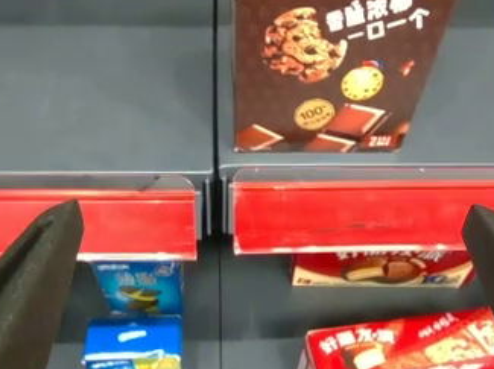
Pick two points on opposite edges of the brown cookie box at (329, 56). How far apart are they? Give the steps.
Real size ≈ 8.8 cm
Endpoints: (234, 56), (433, 56)
Apparent size = 433 - 234 = 199 px
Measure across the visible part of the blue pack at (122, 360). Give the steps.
Real size ≈ 9.8 cm
Endpoints: (82, 362), (180, 358)
Apparent size = √((180 - 82)² + (362 - 358)²) = 98 px
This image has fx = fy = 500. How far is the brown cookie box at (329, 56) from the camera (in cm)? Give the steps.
Distance = focal length · real size / apparent size = 500 · 8.8 / 199 = 22.1 cm
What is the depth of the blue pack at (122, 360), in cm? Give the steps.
Distance = focal length · real size / apparent size = 500 · 9.8 / 98 = 50.0 cm
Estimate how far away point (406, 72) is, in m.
0.226
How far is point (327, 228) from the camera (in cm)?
26.7
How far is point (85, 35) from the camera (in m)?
0.331
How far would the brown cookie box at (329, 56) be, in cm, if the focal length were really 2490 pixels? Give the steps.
Distance = focal length · real size / apparent size = 2490 · 8.8 / 199 = 110.1 cm
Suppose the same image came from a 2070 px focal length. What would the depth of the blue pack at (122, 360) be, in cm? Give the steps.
Distance = focal length · real size / apparent size = 2070 · 9.8 / 98 = 207.0 cm
